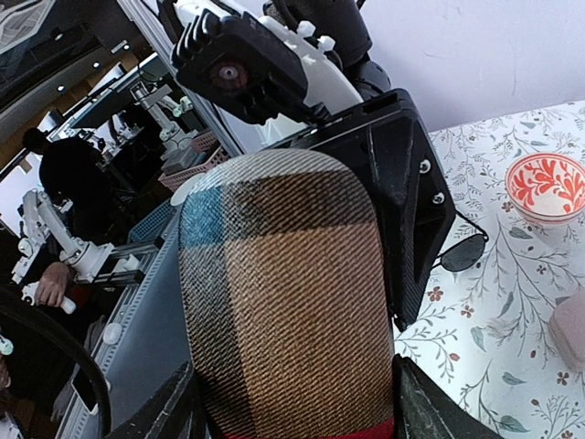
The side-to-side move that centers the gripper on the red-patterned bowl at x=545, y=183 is 33.0 centimeters right.
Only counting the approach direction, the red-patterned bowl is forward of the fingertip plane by 24.2 centimeters.
